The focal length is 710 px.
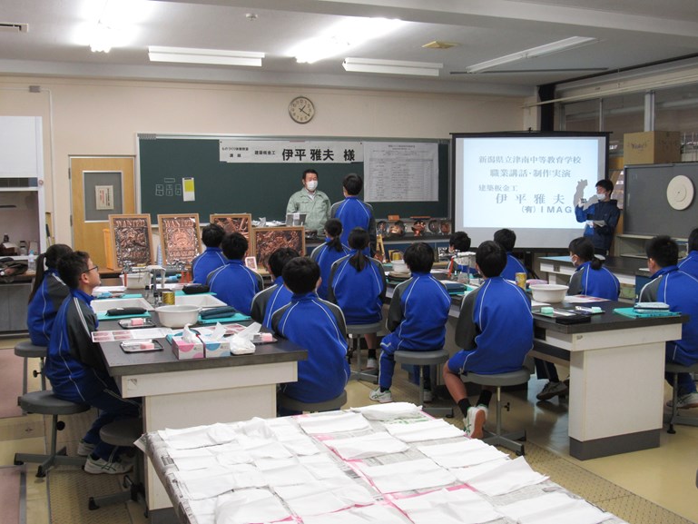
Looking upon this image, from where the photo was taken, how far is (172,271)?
6069mm

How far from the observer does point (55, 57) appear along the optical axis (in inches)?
298

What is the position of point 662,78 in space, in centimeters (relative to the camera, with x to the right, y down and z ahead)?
(357, -209, 806)

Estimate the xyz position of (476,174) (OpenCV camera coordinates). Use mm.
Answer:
(1496, -1019, 8274)

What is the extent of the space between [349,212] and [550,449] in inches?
118

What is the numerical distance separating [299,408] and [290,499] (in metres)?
1.68

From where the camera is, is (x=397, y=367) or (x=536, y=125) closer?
(x=397, y=367)

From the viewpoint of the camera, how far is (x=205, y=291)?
4.77m

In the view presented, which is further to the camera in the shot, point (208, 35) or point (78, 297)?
point (208, 35)

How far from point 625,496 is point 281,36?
196 inches

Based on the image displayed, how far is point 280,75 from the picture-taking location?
8671mm

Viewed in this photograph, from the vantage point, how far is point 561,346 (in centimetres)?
385

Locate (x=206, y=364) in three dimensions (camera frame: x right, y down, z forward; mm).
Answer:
(-598, 431, 2972)

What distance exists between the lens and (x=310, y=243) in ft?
26.6

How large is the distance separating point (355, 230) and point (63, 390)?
246 cm

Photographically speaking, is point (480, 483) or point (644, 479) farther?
point (644, 479)

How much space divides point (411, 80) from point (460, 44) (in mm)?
2236

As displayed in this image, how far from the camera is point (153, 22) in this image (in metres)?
6.03

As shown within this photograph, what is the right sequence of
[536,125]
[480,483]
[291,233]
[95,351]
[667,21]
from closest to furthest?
[480,483] → [95,351] → [667,21] → [291,233] → [536,125]

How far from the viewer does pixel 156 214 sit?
842cm

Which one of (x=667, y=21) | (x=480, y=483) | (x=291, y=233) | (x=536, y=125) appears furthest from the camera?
(x=536, y=125)

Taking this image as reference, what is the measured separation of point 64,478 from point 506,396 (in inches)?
116

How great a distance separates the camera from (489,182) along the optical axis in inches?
325
